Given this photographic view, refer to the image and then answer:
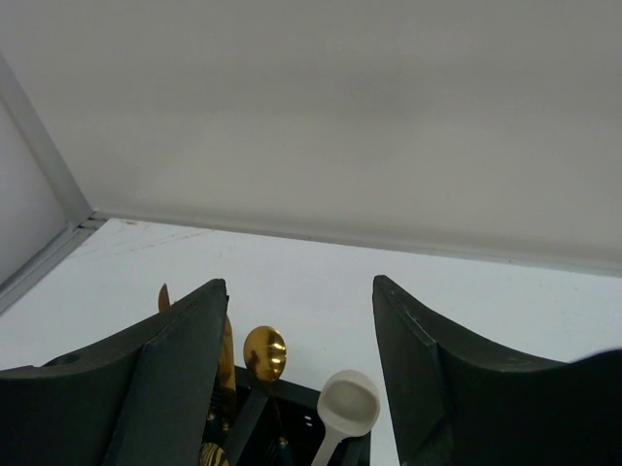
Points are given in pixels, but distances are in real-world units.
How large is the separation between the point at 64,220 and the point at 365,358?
0.791 meters

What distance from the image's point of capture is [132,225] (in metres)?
0.768

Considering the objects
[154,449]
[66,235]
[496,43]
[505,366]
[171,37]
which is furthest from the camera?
[66,235]

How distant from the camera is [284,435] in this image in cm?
33.9

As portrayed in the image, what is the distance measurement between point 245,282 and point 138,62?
37.7cm

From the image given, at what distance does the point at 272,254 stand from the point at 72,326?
0.324m

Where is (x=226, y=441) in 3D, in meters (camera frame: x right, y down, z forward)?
(-0.067, 0.159, 0.295)

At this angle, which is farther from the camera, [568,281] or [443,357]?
[568,281]

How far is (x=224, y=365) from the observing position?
33.3cm

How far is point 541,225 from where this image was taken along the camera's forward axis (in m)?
0.579

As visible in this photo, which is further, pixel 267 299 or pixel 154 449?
pixel 267 299

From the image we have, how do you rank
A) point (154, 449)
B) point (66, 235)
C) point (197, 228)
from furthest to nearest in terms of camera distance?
point (66, 235), point (197, 228), point (154, 449)

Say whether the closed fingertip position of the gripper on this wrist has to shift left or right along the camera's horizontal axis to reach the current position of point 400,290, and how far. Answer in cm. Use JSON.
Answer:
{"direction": "right", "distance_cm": 3.3}

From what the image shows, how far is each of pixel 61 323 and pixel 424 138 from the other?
0.606 metres

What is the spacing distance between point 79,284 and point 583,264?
0.825m

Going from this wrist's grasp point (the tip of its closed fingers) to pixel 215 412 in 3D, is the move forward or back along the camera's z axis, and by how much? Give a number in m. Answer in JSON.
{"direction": "forward", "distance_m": 0.198}

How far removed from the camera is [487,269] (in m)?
0.592

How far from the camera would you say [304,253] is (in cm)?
65.8

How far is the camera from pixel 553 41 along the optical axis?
1.398 ft

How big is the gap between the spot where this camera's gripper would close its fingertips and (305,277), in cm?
46.7

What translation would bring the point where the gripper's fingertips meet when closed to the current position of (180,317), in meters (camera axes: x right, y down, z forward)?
(-0.030, 0.002, -0.049)

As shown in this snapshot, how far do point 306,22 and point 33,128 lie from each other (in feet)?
2.092

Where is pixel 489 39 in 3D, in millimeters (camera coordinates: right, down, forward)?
(205, -228, 441)

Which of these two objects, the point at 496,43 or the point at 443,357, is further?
the point at 496,43

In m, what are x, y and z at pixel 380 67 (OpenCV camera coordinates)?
(0.087, -0.218, 0.494)

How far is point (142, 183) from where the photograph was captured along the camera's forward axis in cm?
75.1

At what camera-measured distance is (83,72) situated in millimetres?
620
